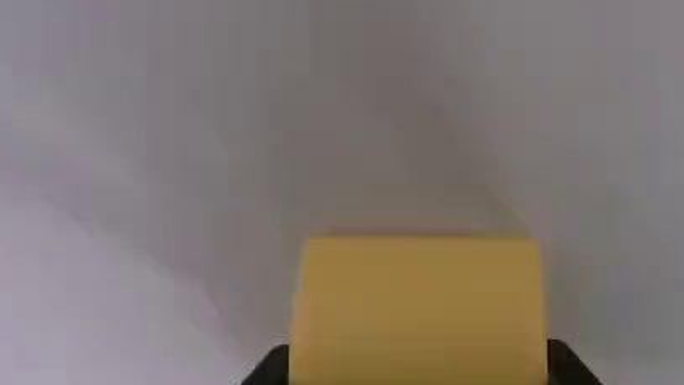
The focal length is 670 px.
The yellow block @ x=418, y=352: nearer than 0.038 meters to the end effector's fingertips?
Yes
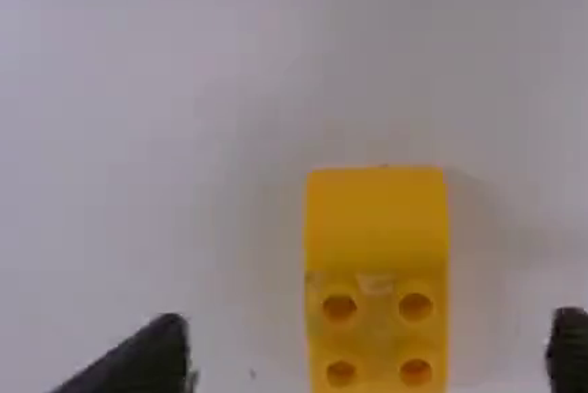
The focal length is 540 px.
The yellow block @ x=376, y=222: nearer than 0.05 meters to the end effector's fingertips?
Yes
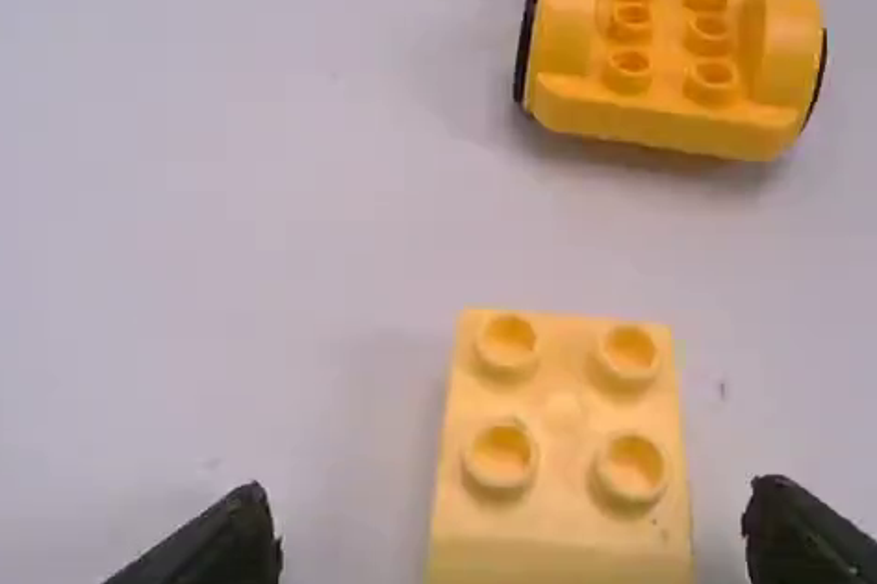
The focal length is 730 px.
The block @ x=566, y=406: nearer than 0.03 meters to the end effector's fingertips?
Yes
